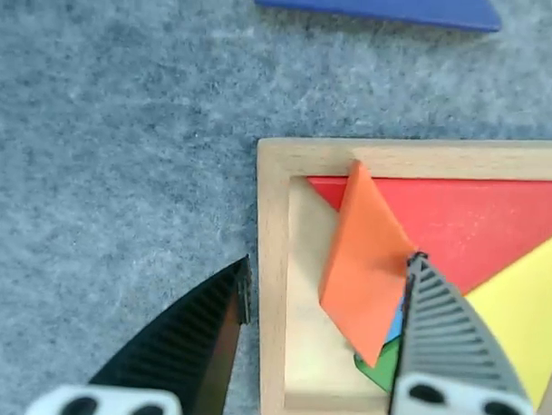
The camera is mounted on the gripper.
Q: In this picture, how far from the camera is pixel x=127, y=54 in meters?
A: 0.120 m
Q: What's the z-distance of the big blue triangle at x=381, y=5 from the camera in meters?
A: 0.107 m
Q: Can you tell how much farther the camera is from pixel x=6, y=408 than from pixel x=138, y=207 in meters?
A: 0.041 m
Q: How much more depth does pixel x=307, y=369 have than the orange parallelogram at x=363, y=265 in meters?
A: 0.032 m
